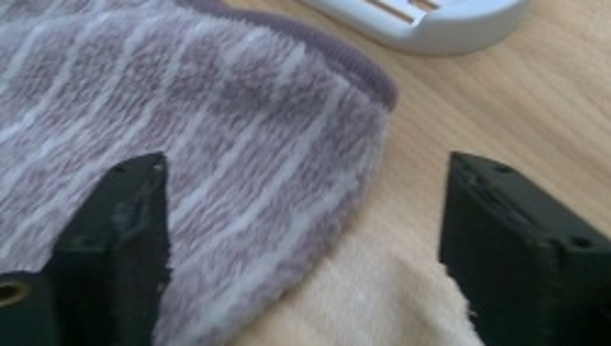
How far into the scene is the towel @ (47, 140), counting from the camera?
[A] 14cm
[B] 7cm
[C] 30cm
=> A
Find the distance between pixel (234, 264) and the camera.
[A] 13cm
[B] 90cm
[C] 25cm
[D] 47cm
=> A
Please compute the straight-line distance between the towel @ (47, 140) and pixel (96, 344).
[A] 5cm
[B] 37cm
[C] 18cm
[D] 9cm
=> D
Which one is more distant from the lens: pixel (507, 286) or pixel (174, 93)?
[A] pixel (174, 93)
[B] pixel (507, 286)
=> A
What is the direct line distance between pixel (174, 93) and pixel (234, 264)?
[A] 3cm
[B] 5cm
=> B
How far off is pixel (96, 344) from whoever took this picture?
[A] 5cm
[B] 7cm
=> B
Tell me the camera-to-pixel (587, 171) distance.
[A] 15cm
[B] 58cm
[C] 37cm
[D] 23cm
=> A
